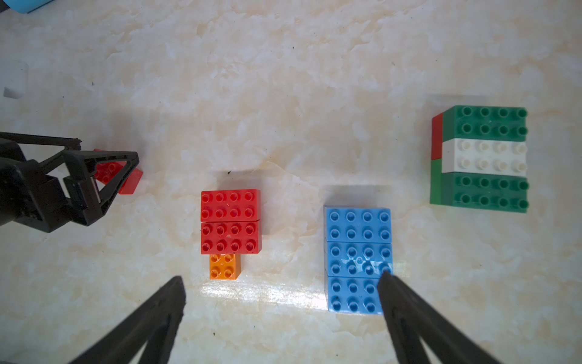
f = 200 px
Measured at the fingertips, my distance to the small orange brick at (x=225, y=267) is seventeen centimetres.
